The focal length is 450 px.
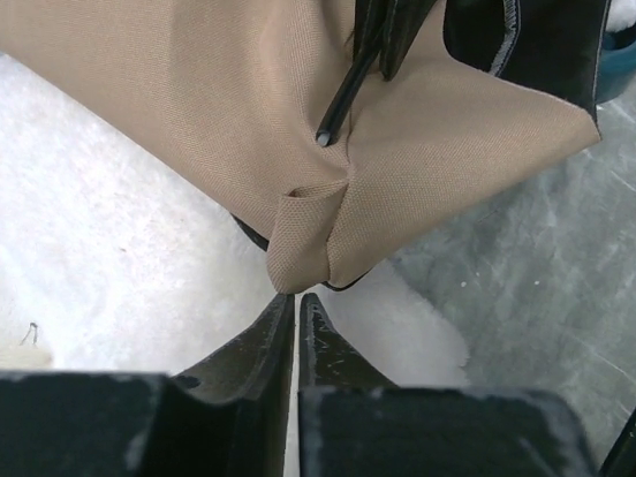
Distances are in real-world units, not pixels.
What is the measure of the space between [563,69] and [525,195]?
99 millimetres

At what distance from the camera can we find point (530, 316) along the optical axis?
0.901ft

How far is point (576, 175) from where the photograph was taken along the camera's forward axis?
11.45 inches

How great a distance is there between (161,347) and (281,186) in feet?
0.292

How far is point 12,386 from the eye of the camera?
0.111 feet

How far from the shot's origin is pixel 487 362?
0.272m

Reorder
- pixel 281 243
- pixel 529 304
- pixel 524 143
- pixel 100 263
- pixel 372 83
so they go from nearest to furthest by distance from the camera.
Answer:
1. pixel 281 243
2. pixel 524 143
3. pixel 372 83
4. pixel 100 263
5. pixel 529 304

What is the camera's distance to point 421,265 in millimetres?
290

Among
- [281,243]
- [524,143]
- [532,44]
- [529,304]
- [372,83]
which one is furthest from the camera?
[529,304]

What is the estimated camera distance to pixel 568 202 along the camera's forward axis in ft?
0.944

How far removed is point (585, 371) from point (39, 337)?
31.3 cm

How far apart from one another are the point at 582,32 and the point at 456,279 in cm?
14.7

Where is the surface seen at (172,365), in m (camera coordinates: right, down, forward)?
(-0.060, 0.053, 0.185)

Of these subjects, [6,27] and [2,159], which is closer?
[6,27]

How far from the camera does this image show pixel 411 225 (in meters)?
0.143

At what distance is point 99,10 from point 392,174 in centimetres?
12.7

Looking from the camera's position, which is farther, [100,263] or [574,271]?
[574,271]

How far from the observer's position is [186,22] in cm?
16.4

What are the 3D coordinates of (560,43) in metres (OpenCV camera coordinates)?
(0.117, -0.094, 0.217)

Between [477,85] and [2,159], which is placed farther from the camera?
[2,159]

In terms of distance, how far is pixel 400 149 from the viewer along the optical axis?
0.459 feet

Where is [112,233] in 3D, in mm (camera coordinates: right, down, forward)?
(-93, -2, 203)
